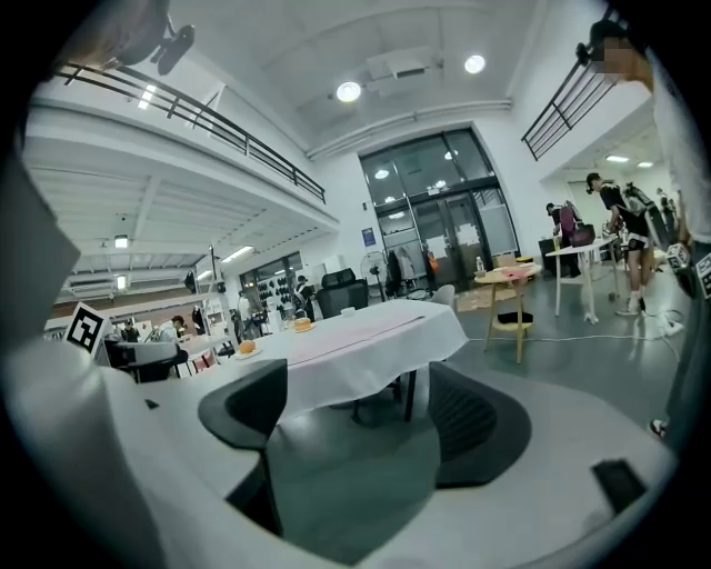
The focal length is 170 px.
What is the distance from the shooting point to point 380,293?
3818 mm

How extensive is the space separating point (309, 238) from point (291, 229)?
0.678m

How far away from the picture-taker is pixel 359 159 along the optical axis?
13.989ft

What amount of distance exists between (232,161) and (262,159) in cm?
110.3

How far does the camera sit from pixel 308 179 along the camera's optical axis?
12.333 ft

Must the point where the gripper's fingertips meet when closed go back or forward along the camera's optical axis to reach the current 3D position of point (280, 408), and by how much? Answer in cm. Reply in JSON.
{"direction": "back", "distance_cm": 3.6}

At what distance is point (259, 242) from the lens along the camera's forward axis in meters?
4.243

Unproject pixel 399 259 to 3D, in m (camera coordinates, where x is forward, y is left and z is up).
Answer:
(3.944, -1.035, 0.472)

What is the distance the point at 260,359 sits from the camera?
65.8 centimetres

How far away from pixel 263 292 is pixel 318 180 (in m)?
4.090

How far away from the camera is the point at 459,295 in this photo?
12.188ft

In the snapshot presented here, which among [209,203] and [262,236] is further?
[262,236]

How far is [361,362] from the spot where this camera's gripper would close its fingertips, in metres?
0.551

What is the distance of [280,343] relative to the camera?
84.1 centimetres

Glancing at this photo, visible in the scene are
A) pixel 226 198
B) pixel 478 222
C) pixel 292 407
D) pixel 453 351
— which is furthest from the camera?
pixel 478 222

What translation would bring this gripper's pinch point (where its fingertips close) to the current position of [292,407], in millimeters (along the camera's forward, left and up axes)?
(398, 229, -422)

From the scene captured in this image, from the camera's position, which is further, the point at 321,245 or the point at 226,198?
the point at 321,245

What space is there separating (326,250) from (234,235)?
92.79 inches

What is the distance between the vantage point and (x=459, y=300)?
330.9 centimetres

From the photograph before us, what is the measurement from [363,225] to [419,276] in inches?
77.47

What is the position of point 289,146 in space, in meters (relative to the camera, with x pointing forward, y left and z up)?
(3.394, 1.705, 3.371)

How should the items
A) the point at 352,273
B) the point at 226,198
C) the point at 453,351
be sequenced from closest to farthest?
the point at 453,351, the point at 352,273, the point at 226,198

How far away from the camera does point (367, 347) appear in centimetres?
60.5

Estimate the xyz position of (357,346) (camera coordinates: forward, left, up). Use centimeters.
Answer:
(61.2, -0.2, -25.8)

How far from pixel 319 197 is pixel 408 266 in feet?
9.808

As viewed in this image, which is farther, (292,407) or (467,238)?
(467,238)

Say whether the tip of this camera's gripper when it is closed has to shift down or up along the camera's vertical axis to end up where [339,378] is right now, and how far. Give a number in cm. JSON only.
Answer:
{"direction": "down", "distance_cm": 31.6}
